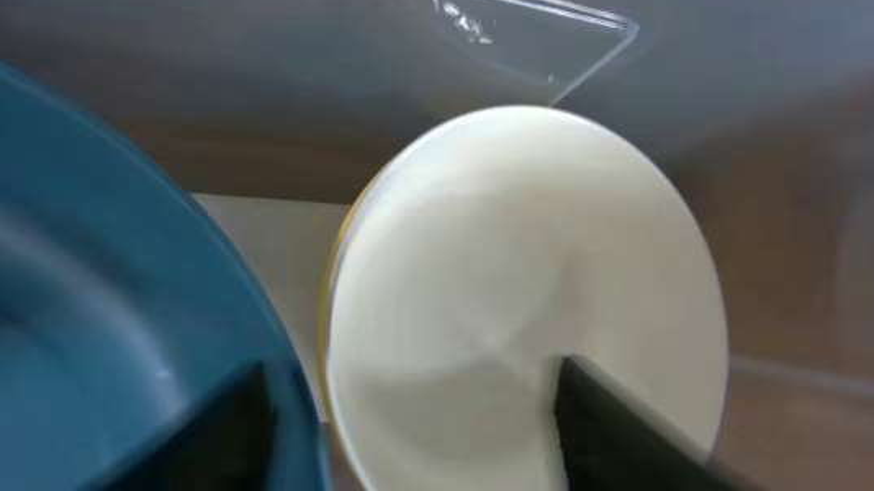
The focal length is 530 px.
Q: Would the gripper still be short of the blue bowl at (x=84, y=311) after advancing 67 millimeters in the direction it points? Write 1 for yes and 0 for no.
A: 0
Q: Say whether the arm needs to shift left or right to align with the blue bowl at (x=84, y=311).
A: The blue bowl at (x=84, y=311)? left.
